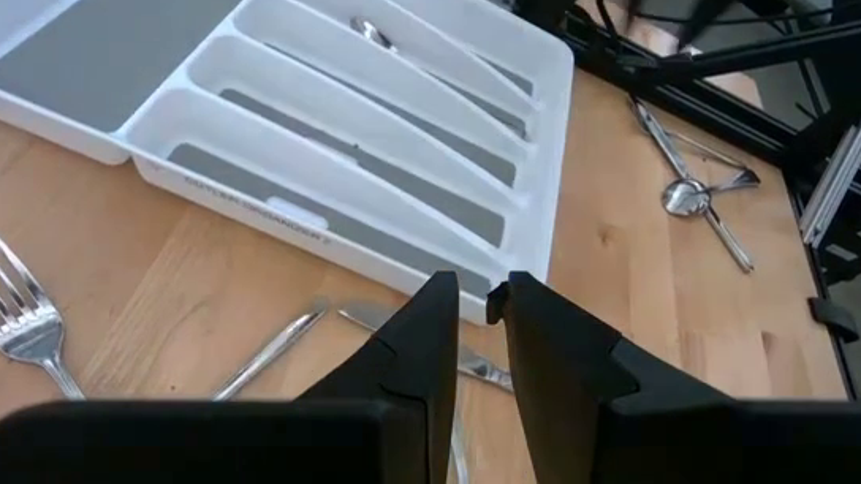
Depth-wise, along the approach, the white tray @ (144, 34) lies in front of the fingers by 11.4 inches.
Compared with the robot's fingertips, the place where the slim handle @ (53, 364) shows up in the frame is lower.
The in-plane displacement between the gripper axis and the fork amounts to 8.4 inches to the left and 3.5 inches down.
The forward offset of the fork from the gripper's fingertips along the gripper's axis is 4.5 inches.
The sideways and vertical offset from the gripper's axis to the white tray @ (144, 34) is 8.9 inches to the left and 1.8 inches up.
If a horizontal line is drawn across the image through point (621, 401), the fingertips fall above it.
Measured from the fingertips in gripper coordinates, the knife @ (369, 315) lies 2.2 inches to the left, 4.7 inches down and 7.1 inches forward.
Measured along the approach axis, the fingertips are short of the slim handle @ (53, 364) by 4.2 inches.
